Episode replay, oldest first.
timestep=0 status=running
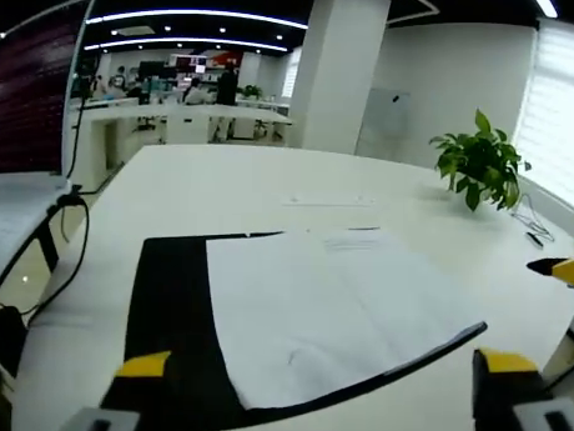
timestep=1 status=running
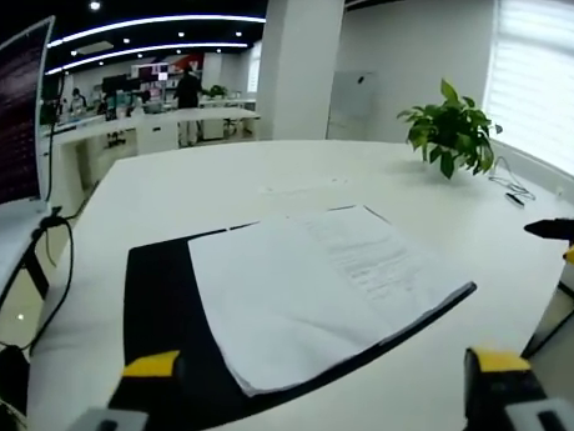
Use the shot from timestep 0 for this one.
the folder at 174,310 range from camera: 11 inches.
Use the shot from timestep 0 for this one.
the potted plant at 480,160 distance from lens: 29 inches.
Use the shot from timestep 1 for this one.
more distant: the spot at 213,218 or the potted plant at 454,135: The potted plant at 454,135.
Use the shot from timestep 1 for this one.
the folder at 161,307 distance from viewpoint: 11 inches.
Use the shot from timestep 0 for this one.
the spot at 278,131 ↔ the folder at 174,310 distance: 196 inches.
